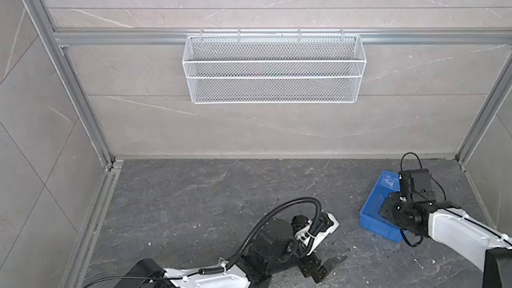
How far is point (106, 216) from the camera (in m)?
1.089
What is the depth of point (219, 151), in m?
1.262
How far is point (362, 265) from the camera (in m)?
0.987
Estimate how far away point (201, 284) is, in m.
0.553
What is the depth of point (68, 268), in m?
1.035
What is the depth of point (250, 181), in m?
1.180
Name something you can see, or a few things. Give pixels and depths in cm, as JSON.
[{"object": "white wire mesh basket", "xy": [323, 74], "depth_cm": 90.0}]
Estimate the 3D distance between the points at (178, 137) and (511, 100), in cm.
99.6
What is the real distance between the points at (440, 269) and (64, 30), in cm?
114.0
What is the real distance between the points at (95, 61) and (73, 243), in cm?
51.9
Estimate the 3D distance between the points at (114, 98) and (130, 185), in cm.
26.3
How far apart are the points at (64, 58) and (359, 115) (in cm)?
83.9
